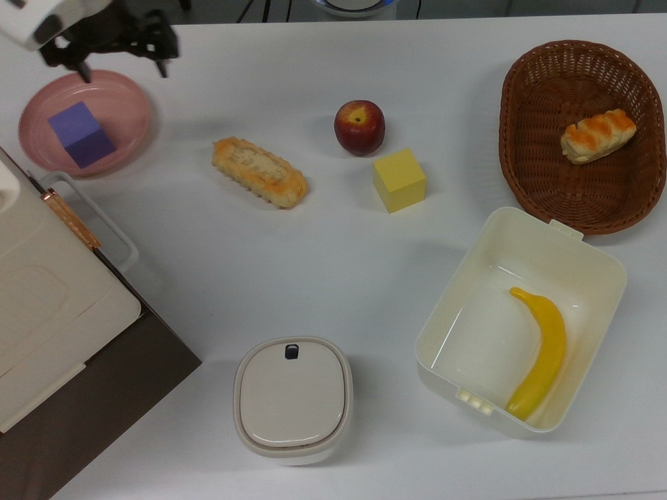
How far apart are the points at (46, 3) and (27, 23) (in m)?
0.03
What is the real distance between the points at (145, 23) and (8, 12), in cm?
14.7
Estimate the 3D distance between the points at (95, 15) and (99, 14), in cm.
0.3
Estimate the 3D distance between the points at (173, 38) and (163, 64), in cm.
4.0
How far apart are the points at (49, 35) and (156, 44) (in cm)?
16.2
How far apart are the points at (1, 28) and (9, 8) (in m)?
0.02
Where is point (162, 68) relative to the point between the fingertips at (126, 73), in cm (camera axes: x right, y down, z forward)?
5.0, -0.3, -1.0
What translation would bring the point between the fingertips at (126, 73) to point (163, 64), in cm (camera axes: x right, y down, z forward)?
5.4, -0.5, -1.7
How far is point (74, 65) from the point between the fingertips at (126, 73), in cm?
6.3
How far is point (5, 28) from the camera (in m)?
0.57
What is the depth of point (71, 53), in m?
0.71
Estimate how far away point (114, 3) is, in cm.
63.5
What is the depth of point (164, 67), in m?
0.77
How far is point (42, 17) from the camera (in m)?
0.57
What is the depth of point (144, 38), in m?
0.73
